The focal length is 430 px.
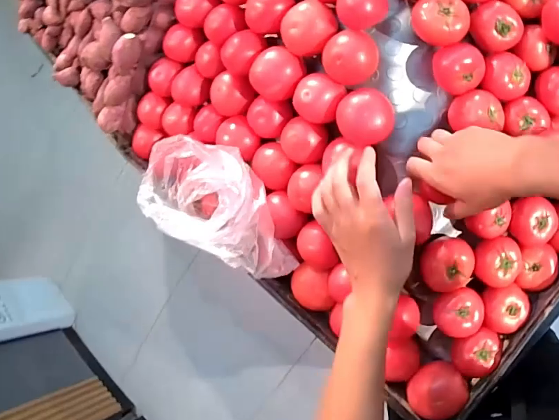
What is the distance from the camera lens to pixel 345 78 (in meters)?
0.490

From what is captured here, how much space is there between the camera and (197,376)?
1707 mm

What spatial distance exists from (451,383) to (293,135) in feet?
1.350

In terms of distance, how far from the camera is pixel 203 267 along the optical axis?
1.610 meters

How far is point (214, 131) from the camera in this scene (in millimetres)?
650

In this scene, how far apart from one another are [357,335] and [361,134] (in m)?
0.232

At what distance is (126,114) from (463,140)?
0.604 metres

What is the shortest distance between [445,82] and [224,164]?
0.288 meters

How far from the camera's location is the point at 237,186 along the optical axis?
539mm

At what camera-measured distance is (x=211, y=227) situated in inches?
22.89

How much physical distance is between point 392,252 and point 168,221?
345 mm

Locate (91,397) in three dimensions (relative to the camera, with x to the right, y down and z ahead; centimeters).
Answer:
(-87.0, 74.3, 161.8)

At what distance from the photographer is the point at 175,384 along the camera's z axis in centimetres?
179.0

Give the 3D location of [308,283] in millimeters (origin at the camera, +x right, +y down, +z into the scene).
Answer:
(42, 107, 628)

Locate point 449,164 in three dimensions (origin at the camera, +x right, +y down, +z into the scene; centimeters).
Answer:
(18.0, -5.2, 43.8)

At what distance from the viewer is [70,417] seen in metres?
1.473

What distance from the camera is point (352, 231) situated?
1.481 ft
